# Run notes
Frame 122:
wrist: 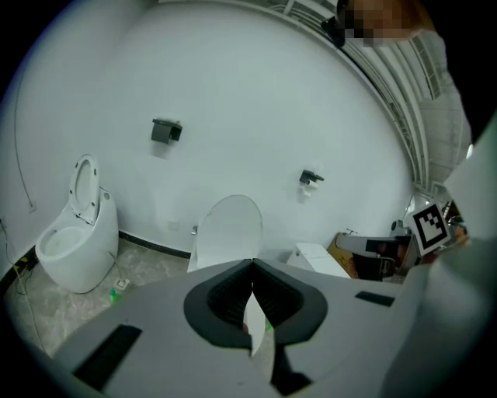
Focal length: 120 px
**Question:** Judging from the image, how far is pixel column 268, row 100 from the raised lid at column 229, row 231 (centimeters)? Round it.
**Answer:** 89

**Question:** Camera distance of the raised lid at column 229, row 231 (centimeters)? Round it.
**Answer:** 59

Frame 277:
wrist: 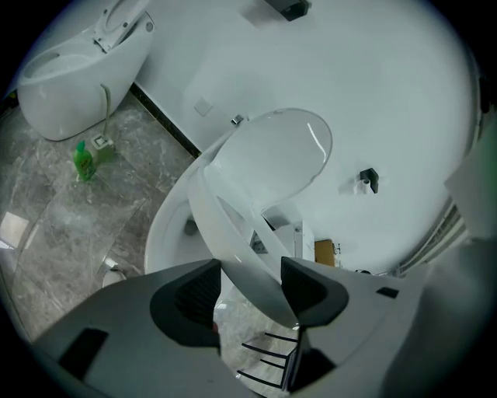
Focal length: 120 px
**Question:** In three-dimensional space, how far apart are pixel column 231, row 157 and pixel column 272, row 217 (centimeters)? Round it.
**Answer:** 88

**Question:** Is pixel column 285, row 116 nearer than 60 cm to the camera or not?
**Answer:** Yes

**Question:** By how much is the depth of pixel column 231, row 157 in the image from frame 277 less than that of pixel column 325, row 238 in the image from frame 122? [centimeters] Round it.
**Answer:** 82

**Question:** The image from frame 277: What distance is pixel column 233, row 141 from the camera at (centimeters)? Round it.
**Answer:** 36

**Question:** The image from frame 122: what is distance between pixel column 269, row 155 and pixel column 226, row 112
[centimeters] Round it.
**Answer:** 42

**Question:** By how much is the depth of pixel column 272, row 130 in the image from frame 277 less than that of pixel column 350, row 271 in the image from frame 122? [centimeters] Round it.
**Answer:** 52

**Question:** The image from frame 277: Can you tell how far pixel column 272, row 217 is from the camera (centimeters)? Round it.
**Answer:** 116

